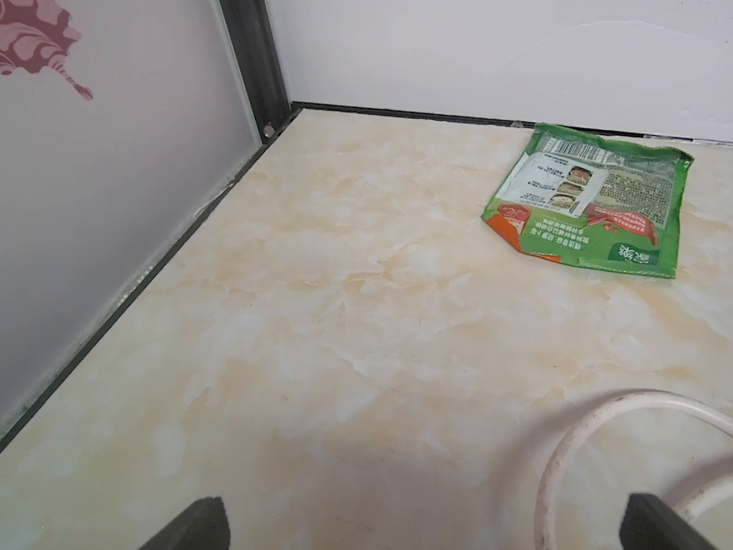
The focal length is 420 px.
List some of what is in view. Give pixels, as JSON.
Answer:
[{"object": "white cord", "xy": [646, 395]}]

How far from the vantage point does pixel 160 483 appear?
0.645 feet

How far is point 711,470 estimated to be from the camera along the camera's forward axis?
0.162 metres

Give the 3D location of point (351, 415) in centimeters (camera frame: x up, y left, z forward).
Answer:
(-6.4, 0.5, 20.5)

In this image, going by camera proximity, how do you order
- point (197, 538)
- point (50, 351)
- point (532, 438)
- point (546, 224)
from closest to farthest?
point (197, 538), point (532, 438), point (546, 224), point (50, 351)

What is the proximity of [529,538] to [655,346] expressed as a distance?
0.396ft

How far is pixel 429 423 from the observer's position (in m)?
0.197

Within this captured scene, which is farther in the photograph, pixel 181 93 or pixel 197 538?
pixel 181 93

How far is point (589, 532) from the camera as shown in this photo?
15.5cm

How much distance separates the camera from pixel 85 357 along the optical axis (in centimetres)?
25.2

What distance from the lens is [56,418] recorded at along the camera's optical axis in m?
0.227

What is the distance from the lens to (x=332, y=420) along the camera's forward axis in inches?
8.07

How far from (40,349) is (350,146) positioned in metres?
0.263

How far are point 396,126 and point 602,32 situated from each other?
196 mm

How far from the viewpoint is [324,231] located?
0.995ft

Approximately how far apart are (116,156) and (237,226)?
106 millimetres

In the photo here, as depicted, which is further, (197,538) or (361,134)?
(361,134)

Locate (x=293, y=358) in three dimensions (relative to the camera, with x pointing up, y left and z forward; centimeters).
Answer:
(-4.2, 3.7, 23.3)
